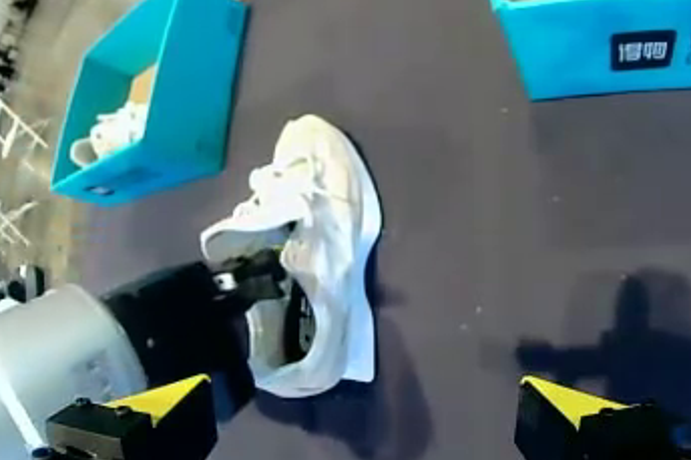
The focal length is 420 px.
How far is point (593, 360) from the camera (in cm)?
30.6
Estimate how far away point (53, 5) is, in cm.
480.6
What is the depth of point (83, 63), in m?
0.673
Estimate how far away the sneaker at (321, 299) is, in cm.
39.8
